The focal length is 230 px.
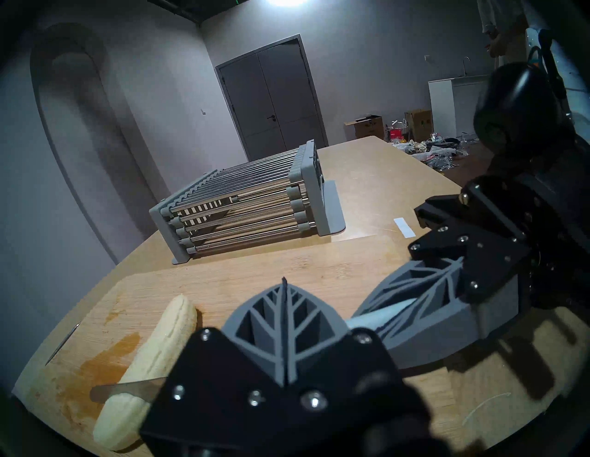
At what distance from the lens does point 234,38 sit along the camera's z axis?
3443 mm

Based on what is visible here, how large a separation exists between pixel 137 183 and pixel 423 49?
4.468 m

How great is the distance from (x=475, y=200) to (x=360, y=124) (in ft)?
11.629

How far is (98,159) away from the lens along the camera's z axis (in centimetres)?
145.1

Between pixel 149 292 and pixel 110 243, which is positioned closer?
pixel 149 292

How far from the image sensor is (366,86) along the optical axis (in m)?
3.492

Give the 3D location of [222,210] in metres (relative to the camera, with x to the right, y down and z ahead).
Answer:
(-0.084, -0.021, 0.282)

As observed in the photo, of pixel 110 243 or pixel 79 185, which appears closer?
pixel 79 185

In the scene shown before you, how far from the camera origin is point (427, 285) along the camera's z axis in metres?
0.105

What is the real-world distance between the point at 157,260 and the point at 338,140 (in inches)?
162.05

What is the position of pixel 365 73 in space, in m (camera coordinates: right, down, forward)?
(1.258, -2.534, 3.395)

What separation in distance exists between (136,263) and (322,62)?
421.6cm

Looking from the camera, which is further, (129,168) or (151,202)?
(151,202)

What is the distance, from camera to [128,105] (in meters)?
1.560

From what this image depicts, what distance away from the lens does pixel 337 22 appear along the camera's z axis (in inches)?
121.44

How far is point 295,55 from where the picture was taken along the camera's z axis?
343.5 centimetres

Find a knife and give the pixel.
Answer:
(127, 388)

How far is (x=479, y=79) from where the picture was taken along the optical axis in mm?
2417
